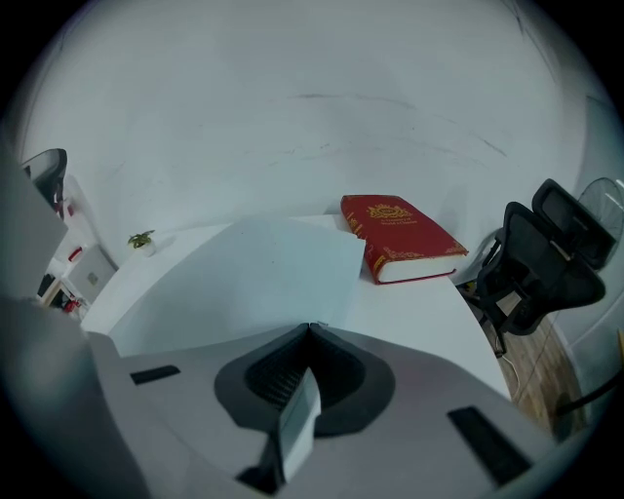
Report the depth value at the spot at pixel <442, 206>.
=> 45.9 centimetres
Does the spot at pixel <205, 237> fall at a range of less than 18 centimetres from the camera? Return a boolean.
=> false
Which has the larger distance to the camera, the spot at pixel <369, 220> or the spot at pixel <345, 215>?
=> the spot at pixel <345, 215>
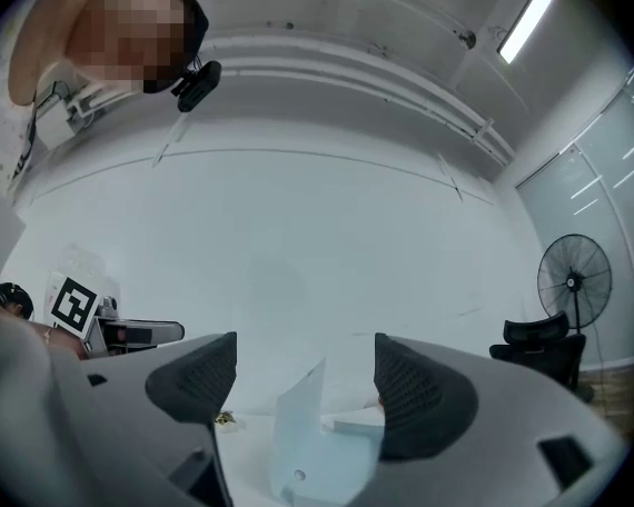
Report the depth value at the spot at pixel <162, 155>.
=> 77.7 centimetres
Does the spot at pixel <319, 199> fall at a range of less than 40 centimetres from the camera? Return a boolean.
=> false
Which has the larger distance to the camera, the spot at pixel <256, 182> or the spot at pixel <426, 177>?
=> the spot at pixel <426, 177>
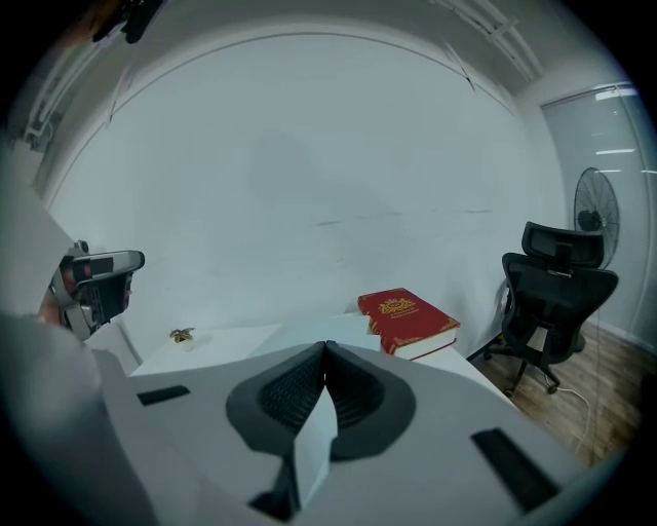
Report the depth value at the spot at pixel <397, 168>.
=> 50.3 centimetres
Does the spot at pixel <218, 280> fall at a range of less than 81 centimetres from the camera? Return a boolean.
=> true
